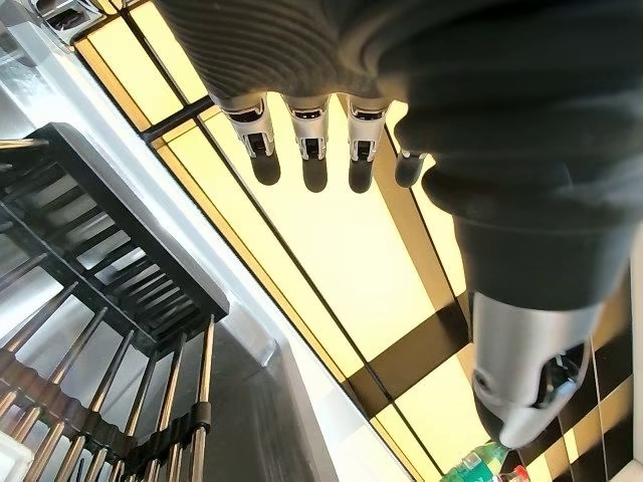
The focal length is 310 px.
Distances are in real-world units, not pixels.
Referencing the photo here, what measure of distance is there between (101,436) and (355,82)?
30.3 centimetres

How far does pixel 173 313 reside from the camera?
38.8cm

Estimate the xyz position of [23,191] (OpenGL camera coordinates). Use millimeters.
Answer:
(-314, 70, -322)

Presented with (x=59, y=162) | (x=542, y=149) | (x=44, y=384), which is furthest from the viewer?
(x=59, y=162)

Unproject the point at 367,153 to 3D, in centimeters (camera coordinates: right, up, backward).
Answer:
(2.0, 5.6, -16.6)

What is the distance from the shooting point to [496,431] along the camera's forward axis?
0.321ft

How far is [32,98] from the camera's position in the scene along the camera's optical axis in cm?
34.3

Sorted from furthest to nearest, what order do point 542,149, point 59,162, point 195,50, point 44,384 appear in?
point 59,162 > point 44,384 > point 195,50 > point 542,149

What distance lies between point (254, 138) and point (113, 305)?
32.6cm

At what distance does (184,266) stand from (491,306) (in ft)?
1.209

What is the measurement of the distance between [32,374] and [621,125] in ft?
1.092

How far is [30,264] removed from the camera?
1.089 ft

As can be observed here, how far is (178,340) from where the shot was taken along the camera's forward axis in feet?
1.244

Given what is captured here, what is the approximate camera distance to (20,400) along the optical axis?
0.702ft

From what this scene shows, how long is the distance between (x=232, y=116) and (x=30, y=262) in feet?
1.172

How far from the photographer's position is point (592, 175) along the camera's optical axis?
53 millimetres

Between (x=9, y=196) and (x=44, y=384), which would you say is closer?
(x=44, y=384)

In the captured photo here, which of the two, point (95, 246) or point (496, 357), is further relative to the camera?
point (95, 246)

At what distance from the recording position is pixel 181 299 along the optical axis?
38.8 centimetres

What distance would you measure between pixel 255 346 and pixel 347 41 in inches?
18.15

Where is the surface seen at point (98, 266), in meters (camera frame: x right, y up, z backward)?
(-0.262, -0.009, -0.360)

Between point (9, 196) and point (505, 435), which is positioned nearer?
point (505, 435)

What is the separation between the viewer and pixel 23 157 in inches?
11.91
